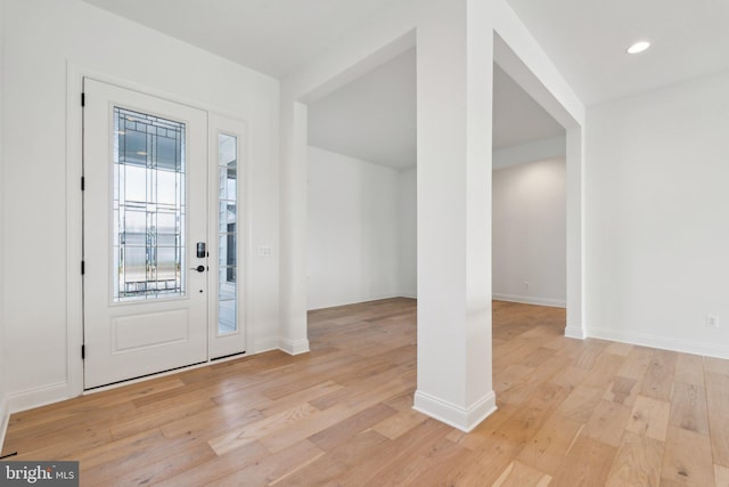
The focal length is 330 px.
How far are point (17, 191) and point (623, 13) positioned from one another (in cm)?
466

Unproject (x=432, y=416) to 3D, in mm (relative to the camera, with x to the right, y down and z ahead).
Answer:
(455, 1162, 2229)

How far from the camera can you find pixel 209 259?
128 inches

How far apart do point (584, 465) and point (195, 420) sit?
7.67ft

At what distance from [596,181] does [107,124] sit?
5276 mm

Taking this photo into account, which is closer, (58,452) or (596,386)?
(58,452)

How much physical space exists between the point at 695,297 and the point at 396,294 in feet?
17.1

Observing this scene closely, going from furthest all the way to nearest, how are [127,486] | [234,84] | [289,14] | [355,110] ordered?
[355,110]
[234,84]
[289,14]
[127,486]

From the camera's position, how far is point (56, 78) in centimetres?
249

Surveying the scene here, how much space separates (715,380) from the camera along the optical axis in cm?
286

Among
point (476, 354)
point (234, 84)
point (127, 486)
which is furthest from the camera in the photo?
point (234, 84)

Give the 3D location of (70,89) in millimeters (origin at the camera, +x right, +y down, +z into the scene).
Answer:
(-2249, -1174, 2535)

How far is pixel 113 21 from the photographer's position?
8.95 feet

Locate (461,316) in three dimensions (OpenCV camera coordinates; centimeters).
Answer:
(62, 46, 210)

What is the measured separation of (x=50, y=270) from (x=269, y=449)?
2.10 metres

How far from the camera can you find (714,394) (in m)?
2.60

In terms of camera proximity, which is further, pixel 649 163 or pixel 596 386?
pixel 649 163

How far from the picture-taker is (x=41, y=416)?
88.7 inches

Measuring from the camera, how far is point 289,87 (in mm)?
3643

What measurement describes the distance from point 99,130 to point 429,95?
2.61m

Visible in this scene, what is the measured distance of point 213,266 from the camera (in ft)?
10.8

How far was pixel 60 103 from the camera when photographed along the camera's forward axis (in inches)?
98.5

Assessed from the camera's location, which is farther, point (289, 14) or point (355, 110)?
point (355, 110)
